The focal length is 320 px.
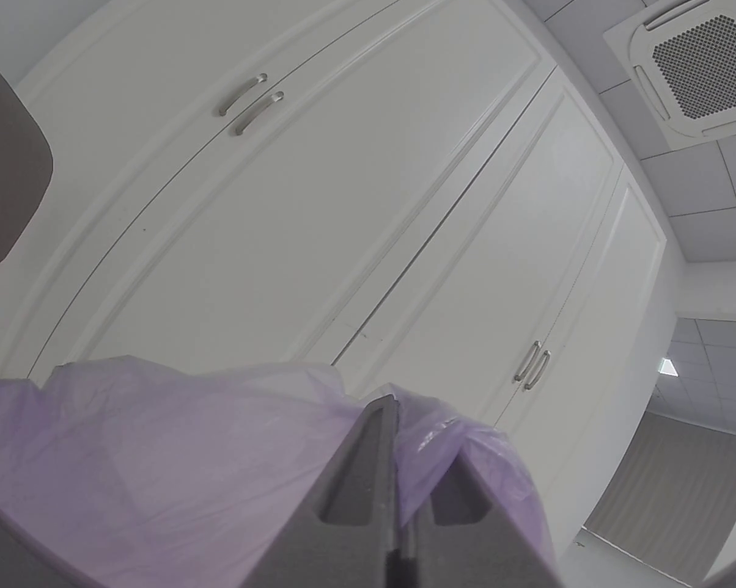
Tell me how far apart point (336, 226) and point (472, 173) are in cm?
30.6

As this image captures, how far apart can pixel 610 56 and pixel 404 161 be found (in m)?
1.862

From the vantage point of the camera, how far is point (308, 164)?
0.503 metres

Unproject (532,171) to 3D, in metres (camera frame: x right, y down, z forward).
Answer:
(0.387, -0.282, 0.645)

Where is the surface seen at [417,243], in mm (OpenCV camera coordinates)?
(91, -92, 574)

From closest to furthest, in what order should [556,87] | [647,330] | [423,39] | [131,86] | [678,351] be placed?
[131,86]
[423,39]
[556,87]
[647,330]
[678,351]

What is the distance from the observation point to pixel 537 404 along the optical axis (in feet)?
2.308

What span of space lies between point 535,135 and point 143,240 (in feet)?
2.781

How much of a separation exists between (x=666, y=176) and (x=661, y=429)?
5.019 m

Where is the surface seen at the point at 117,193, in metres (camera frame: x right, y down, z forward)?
(-0.405, -0.142, 0.419)

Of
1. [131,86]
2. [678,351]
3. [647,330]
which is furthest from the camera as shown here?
[678,351]

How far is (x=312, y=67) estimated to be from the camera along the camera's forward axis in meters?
0.484

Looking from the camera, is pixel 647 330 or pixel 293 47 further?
pixel 647 330

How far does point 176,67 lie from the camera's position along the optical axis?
417 mm

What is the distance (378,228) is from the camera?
21.65 inches

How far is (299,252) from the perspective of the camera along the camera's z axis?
51.4 centimetres

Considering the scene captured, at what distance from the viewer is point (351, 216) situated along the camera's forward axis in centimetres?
53.3

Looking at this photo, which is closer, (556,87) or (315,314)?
(315,314)

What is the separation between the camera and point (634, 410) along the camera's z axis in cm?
181.6

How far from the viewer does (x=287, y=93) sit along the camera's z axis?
18.83 inches

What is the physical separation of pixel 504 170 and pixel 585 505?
2.416m

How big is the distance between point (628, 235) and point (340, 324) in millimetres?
913

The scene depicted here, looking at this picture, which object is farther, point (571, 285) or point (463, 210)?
point (571, 285)
